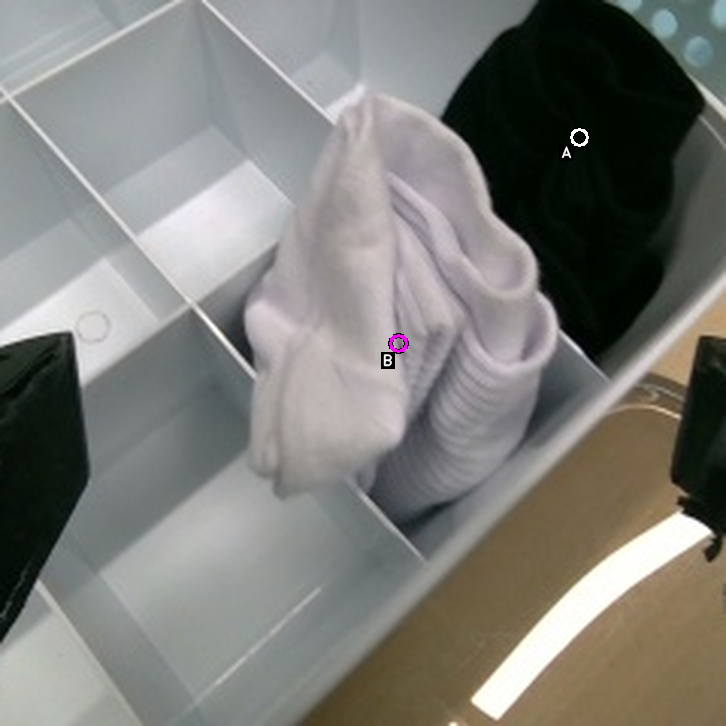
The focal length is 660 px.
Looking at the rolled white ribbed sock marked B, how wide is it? Probably around 0.066 metres.
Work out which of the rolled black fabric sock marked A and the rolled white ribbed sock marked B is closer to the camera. That would be the rolled white ribbed sock.
